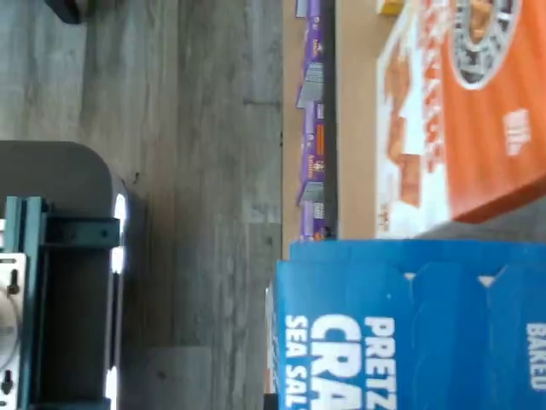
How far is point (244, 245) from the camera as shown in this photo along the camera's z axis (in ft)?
3.51

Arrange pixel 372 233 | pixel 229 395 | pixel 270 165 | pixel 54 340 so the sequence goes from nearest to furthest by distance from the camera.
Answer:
1. pixel 372 233
2. pixel 54 340
3. pixel 229 395
4. pixel 270 165

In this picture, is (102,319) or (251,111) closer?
(102,319)

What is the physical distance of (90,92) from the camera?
111.0cm

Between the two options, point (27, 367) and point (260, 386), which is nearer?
point (27, 367)

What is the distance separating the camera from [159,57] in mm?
1137

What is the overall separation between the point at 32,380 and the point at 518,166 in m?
0.66

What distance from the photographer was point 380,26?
1.231 ft

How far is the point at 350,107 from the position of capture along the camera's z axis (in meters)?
0.36

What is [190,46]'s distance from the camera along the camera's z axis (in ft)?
3.76

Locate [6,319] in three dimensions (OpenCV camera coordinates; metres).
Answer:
(-0.322, 0.123, 0.609)

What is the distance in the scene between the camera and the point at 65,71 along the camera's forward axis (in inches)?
43.95

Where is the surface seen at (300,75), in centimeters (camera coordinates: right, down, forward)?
(4.0, -27.2, 101.0)

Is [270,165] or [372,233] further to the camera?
[270,165]

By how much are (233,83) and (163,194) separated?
290 millimetres

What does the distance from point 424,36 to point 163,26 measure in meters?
1.01

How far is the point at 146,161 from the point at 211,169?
0.14m

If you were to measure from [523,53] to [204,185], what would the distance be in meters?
0.96

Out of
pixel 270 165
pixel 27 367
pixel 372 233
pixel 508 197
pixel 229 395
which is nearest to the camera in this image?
pixel 508 197

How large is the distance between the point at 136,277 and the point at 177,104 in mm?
378

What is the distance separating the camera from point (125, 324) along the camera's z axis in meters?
1.02

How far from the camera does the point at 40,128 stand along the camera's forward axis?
108.8 centimetres

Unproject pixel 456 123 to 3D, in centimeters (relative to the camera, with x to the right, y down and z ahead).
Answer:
(7.1, -3.6, 20.8)
